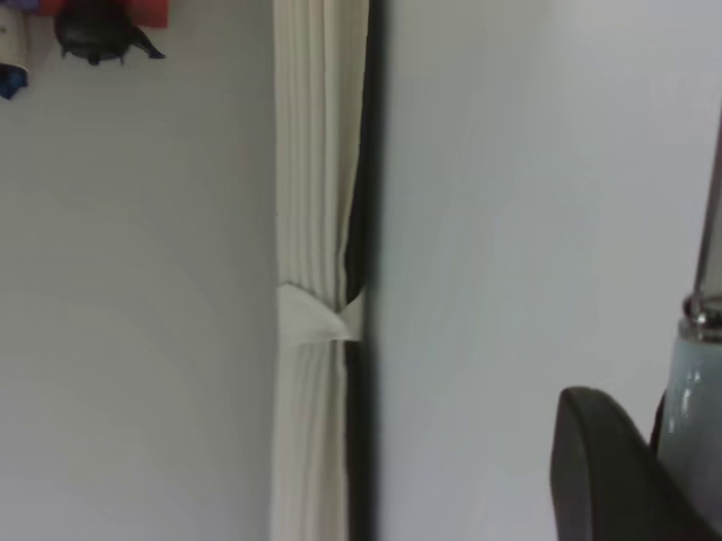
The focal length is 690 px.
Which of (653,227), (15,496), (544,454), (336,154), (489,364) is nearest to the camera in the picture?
(653,227)

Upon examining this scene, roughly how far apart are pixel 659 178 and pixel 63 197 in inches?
46.04

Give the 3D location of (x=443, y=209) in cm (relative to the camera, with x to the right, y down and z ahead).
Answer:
(10.0, -9.3, 91.4)

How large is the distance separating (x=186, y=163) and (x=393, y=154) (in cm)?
53.6

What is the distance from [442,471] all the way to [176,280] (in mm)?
758

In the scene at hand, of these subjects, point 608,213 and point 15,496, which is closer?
point 608,213

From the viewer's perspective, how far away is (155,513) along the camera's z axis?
1471mm

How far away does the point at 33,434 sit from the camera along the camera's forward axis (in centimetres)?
138.1

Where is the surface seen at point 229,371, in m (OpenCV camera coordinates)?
(-0.300, 0.200, 1.491)

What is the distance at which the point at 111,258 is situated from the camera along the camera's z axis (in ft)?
4.593

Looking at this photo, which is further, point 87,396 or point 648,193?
point 87,396

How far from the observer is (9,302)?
1.351m

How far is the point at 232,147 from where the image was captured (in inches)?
57.32

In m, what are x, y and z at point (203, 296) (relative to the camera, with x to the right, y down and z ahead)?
(-0.348, 0.039, 1.461)

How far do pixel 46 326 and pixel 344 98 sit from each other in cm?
74.9

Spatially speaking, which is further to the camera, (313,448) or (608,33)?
(313,448)

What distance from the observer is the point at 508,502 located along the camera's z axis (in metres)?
0.765

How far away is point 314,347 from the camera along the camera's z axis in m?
1.221

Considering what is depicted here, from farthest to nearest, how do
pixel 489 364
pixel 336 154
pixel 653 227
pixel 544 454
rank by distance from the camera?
pixel 336 154
pixel 489 364
pixel 544 454
pixel 653 227

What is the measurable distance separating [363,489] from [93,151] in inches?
33.01

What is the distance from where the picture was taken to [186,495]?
4.881ft

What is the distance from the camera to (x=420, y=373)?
1.001m

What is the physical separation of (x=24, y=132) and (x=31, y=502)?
72.9 cm
